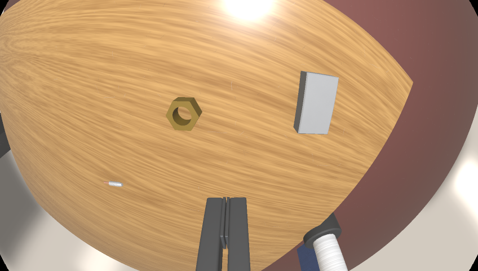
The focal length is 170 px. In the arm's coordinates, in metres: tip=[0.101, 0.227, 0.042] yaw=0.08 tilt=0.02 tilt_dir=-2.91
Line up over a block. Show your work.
Block: at (315, 103)
Spot straight below the gripper: (232, 139)
Offset right in the picture ≈ 0.086 m
Offset up in the picture ≈ 0.049 m
Picture right, in the arm's axes = (cos(yaw), sin(yaw)) = (cos(0.08), sin(0.08)) = (0.997, 0.080)
Picture up, in the arm's axes = (-sin(yaw), cos(yaw)) = (-0.080, 0.997)
Move = offset right × picture right + offset up × picture up = 0.086 × (0.997, 0.080) + 0.049 × (-0.080, 0.997) = (0.082, 0.056) m
New position = tip + move = (0.101, 0.227) + (0.082, 0.056) = (0.183, 0.283) m
Distance to move = √(0.082² + 0.056²) = 0.099 m
Lined up to begin with (within 0.02 m)? 0.099 ≥ 0.02, so no
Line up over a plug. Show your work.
Plug: at (114, 183)
Spot straight below the gripper: (232, 139)
Offset right in the picture ≈ -0.214 m
Offset up in the picture ≈ -0.079 m
Picture right, in the arm's axes = (cos(yaw), sin(yaw)) = (cos(0.08), sin(0.08)) = (0.997, 0.080)
Picture up, in the arm's axes = (-sin(yaw), cos(yaw)) = (-0.080, 0.997)
Move = offset right × picture right + offset up × picture up = -0.214 × (0.997, 0.080) + (-0.079) × (-0.080, 0.997) = (-0.207, -0.096) m
New position = tip + move = (0.101, 0.227) + (-0.207, -0.096) = (-0.106, 0.131) m
Distance to move = √((-0.207)² + (-0.096)²) = 0.228 m
Lined up to begin with (within 0.02 m)? 0.228 ≥ 0.02, so no
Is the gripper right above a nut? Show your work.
Nut: at (177, 119)
Spot straight below the gripper: (232, 139)
Offset right in the picture ≈ -0.058 m
Offset up in the picture ≈ 0.031 m
Picture right, in the arm's axes = (cos(yaw), sin(yaw)) = (cos(0.08), sin(0.08)) = (0.997, 0.080)
Picture up, in the arm's axes = (-sin(yaw), cos(yaw)) = (-0.080, 0.997)
Move = offset right × picture right + offset up × picture up = -0.058 × (0.997, 0.080) + 0.031 × (-0.080, 0.997) = (-0.060, 0.026) m
New position = tip + move = (0.101, 0.227) + (-0.060, 0.026) = (0.041, 0.253) m
Distance to move = √((-0.060)² + 0.026²) = 0.065 m
Lined up (within 0.02 m)? 0.065 ≥ 0.02, so no
